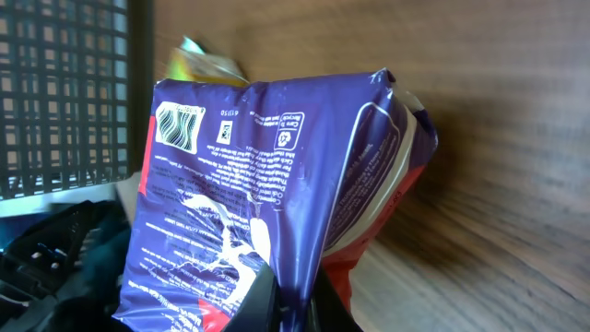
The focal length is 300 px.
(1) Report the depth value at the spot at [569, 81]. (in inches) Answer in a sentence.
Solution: The depth of the spot at [569, 81] is 4.2 inches.
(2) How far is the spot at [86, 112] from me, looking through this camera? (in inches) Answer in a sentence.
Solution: The spot at [86, 112] lies at roughly 18.2 inches from the camera.
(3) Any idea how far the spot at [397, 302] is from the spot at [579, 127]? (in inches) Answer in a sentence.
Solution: Taking depth into account, the spot at [397, 302] and the spot at [579, 127] are 4.5 inches apart.
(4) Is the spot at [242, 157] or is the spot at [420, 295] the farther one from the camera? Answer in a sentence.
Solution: Comparing the spot at [420, 295] and the spot at [242, 157], the more distant object is the spot at [420, 295].
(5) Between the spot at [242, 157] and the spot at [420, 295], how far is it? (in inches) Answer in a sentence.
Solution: The straight-line distance between the spot at [420, 295] and the spot at [242, 157] is 4.7 inches.
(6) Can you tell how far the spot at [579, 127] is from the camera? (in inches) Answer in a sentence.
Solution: The camera is separated from the spot at [579, 127] by 4.1 inches.
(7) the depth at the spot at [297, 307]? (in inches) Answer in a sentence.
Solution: Looking through the camera, the spot at [297, 307] is about 3.1 inches away.
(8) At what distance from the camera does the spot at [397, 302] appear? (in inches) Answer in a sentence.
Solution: The picture puts the spot at [397, 302] at a depth of 6.4 inches.
